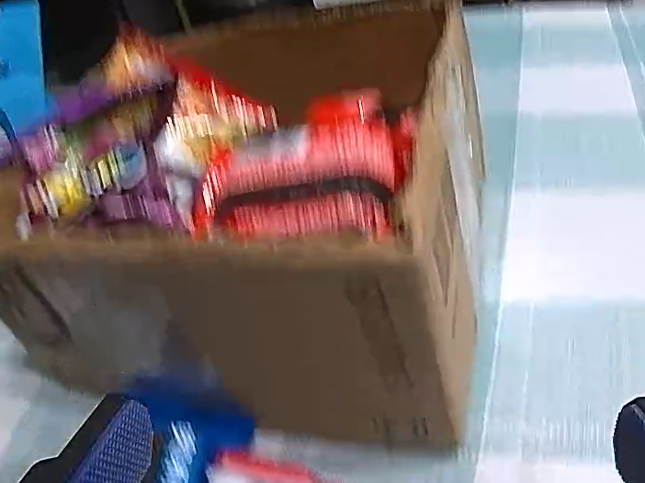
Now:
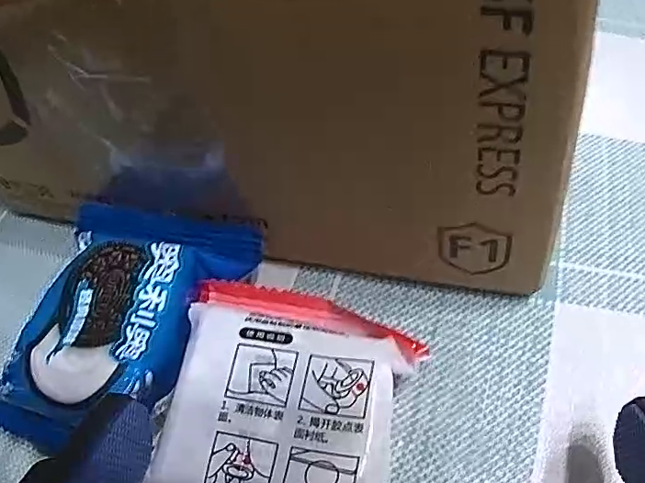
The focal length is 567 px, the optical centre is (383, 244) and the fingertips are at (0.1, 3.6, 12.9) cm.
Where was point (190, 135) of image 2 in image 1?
[189, 358]
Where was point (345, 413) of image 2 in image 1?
out of view
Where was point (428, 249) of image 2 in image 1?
[370, 428]
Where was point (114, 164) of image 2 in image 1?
[137, 369]
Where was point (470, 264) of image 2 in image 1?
[403, 436]
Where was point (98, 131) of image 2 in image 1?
[122, 348]
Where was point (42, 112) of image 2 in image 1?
[77, 330]
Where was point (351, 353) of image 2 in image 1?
out of view
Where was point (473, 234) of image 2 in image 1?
[397, 419]
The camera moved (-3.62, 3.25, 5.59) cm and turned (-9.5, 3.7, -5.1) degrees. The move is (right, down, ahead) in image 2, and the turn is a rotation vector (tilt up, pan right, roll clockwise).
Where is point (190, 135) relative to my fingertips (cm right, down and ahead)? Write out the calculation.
Match in image 1: (189, 358)
Lens distortion: too large to triangulate
Depth by eye: about 14.5 cm
Right of the camera: about -5.2 cm
Down from the camera: about -3.0 cm
From the fingertips = (right, down, depth) - fingertips = (-5.2, -3.0, 14.5) - (0.1, 3.6, 12.9) = (-5.3, -6.6, 1.6) cm
Would closing now pinch that exact spot? no
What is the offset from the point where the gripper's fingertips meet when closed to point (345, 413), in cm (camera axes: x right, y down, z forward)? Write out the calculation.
Match in image 1: out of view, so can't triangulate
Depth by eye: about 12.9 cm
Right of the camera: about -0.9 cm
Down from the camera: about 4.0 cm
From the fingertips = (right, down, depth) - fingertips = (-0.9, 4.0, 12.9) - (0.1, 3.6, 12.9) = (-1.0, 0.4, 0.0) cm
Would closing now pinch that exact spot? yes
